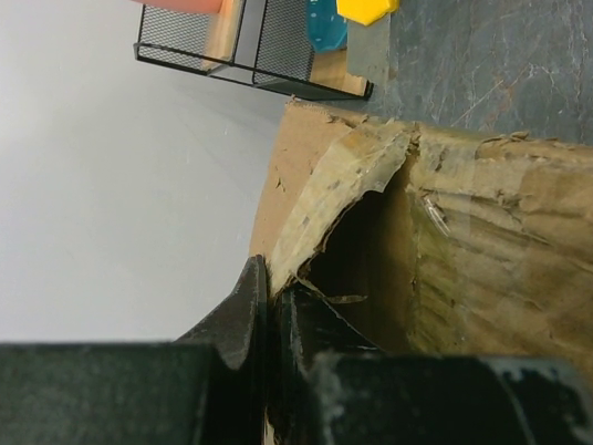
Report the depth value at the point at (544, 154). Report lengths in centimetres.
7.4 centimetres

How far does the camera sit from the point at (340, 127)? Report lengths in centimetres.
11.7 centimetres

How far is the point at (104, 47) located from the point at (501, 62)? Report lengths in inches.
20.4 inches

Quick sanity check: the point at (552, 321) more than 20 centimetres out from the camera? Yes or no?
no

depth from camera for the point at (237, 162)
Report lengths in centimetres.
69.4 centimetres

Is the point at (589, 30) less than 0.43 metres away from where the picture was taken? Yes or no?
yes

